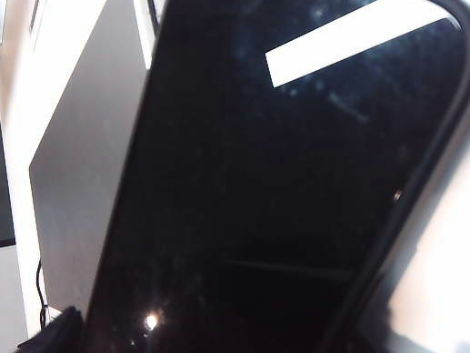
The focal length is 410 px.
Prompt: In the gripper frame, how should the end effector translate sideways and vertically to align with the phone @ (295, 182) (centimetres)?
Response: You'd move 1.9 cm to the right and 3.3 cm up.

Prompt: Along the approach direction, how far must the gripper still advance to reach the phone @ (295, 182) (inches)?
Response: Approximately 0.4 in.

